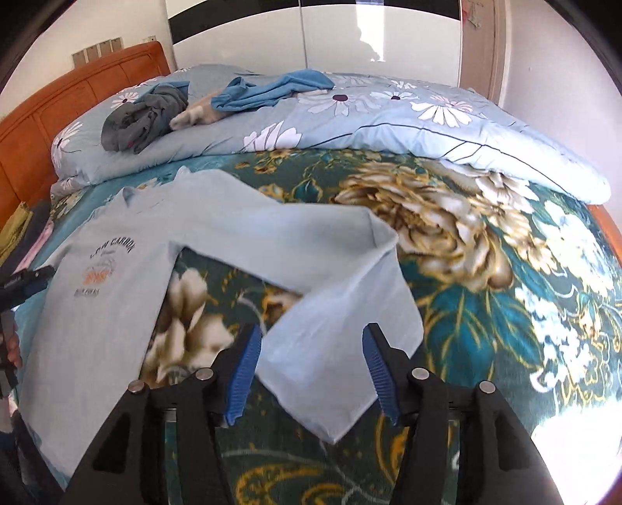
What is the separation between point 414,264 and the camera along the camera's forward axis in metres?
0.202

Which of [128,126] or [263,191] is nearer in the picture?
[263,191]

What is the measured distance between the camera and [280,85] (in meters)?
0.507

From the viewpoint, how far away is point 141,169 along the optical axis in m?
0.463

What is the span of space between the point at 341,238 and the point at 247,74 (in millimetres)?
1553

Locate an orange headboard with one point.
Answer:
[78,97]

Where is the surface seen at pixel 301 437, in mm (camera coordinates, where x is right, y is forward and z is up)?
(-6, 125, -109)

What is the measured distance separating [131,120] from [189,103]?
7.85 inches

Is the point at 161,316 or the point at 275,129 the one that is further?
the point at 275,129

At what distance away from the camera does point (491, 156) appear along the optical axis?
28.1 cm

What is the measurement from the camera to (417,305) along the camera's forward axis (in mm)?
177

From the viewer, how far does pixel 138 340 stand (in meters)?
0.176

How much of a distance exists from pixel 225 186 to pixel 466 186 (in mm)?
349

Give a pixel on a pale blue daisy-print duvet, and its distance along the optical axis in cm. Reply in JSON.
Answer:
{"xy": [389, 121], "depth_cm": 31.7}

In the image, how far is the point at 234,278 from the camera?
0.703ft

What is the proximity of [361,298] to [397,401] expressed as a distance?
0.100 metres

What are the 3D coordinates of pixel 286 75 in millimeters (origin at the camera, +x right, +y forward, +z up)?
(-64, 496, 527)

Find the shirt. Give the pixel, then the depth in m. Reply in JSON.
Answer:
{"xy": [117, 295], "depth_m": 0.211}

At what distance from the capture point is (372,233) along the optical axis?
0.201m

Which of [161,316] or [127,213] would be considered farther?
[127,213]
